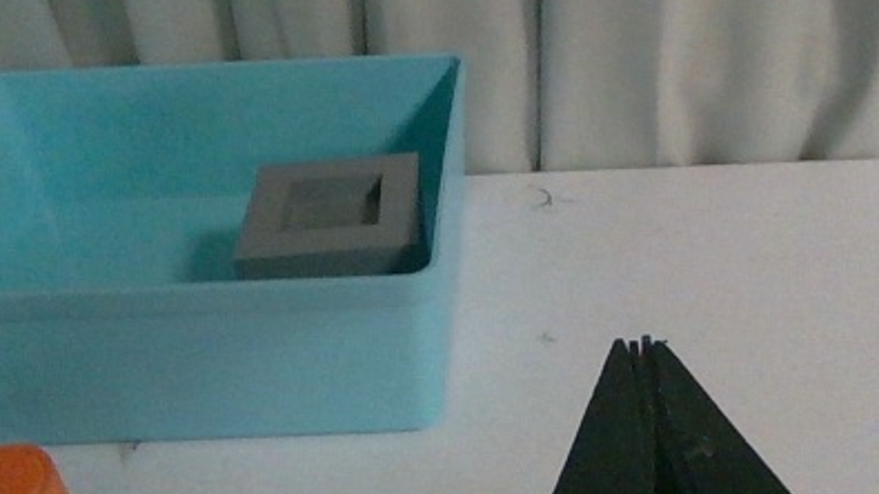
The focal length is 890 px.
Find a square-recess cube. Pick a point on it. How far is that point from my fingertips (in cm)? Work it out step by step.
Where the fingertips would meet: pixel (602, 361), depth ≈ 10.0 cm
Square-recess cube: pixel (337, 216), depth ≈ 46.4 cm
Ahead = object depth - fingertip depth = 46.4 - 10.0 = 36.4 cm
Right of the fingertips ≈ -11.0 cm
Down from the fingertips ≈ 0.6 cm
Straight-line distance = sqrt(ahead^2 + right^2 + down^2) = sqrt(36.4^2 + (-11.0)^2 + 0.6^2) = 38.0 cm
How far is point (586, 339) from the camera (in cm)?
49.4
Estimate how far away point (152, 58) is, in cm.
58.0
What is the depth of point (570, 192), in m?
0.622
